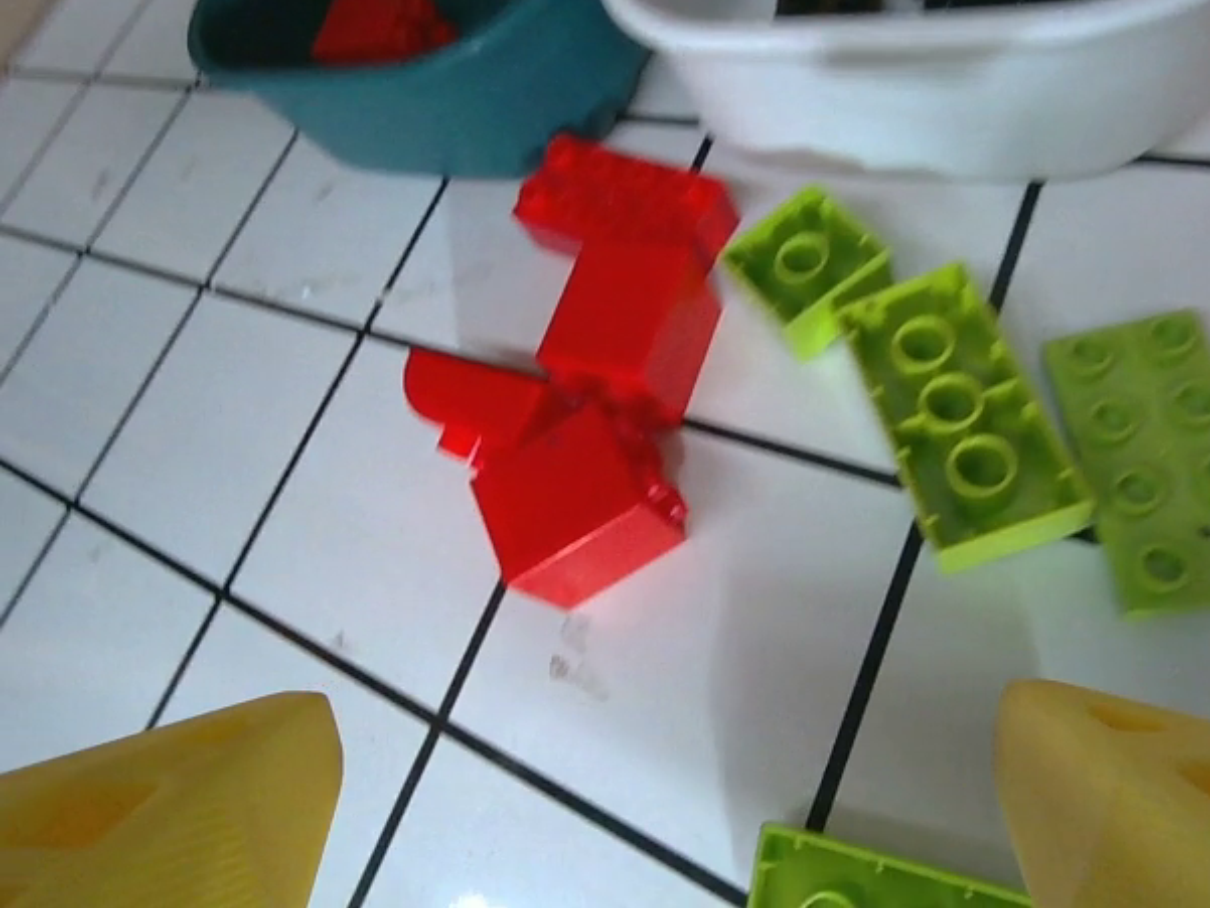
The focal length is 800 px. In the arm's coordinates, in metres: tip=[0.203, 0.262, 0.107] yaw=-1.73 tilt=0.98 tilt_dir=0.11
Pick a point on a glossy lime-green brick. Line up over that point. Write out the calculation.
Glossy lime-green brick: at (995, 484)
Going straight down, the gripper lands at: (824, 776)
Offset right in the image: about 0.046 m
Offset up in the image: about 0.054 m
Image right, in the arm's axes = (cos(yaw), sin(yaw)) = (cos(-1.73), sin(-1.73)) = (-0.159, -0.987)
Image up, in the arm's axes = (-sin(yaw), cos(yaw)) = (0.987, -0.159)
Move = offset right * image right + offset up * image up = 0.046 * (-0.159, -0.987) + 0.054 * (0.987, -0.159) = (0.046, -0.054) m
Goal = tip + move = (0.203, 0.262) + (0.046, -0.054) = (0.249, 0.208) m
Distance to move = sqrt(0.046^2 + (-0.054)^2) = 0.071 m
Lined up before the move (within 0.02 m)? 0.071 >= 0.02, so no
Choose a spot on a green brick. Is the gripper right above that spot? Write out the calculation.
Green brick: at (1188, 520)
Going straight down, the gripper lands at: (824, 776)
Offset right in the image: about 0.080 m
Offset up in the image: about 0.043 m
Image right, in the arm's axes = (cos(yaw), sin(yaw)) = (cos(-1.73), sin(-1.73)) = (-0.159, -0.987)
Image up, in the arm's axes = (-sin(yaw), cos(yaw)) = (0.987, -0.159)
Move = offset right * image right + offset up * image up = 0.080 * (-0.159, -0.987) + 0.043 * (0.987, -0.159) = (0.030, -0.086) m
Goal = tip + move = (0.203, 0.262) + (0.030, -0.086) = (0.233, 0.176) m
Distance to move = sqrt(0.030^2 + (-0.086)^2) = 0.091 m
Lined up (within 0.02 m)? 0.091 >= 0.02, so no
